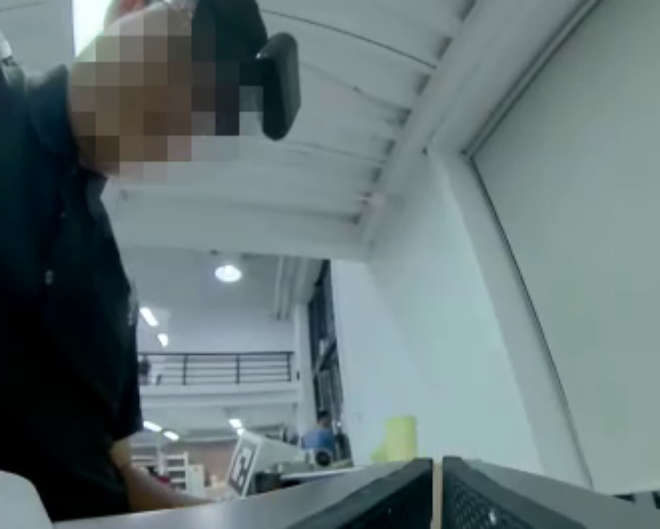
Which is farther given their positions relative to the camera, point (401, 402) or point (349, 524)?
point (401, 402)

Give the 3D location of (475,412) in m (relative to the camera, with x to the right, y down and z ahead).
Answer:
(0.590, 0.628, 1.071)

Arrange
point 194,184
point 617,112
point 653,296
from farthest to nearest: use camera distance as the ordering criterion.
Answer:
point 194,184, point 617,112, point 653,296

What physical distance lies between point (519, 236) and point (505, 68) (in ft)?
2.879

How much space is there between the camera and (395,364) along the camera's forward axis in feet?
6.268

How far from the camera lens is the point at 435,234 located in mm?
1561

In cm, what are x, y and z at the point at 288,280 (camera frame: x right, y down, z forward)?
(-93.3, 34.4, 698.0)

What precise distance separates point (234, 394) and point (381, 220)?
20.835ft

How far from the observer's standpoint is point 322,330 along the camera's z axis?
5897 millimetres

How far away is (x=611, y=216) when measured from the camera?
2.437ft

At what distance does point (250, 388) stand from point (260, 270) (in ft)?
9.010

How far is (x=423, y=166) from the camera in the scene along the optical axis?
1.784 metres

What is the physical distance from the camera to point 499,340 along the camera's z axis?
983 millimetres

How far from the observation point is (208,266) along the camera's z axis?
22.919 ft

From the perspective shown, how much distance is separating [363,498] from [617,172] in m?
1.228

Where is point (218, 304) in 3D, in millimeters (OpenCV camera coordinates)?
(-2638, 874, 7313)

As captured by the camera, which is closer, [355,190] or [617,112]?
[617,112]

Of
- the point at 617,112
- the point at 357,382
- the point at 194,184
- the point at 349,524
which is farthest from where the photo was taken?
the point at 357,382

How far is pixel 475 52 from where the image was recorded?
128.0 centimetres

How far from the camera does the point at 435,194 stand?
1611 millimetres

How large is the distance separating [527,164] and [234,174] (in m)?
1.909

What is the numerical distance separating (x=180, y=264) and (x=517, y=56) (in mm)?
7071

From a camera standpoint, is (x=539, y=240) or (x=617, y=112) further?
(x=539, y=240)
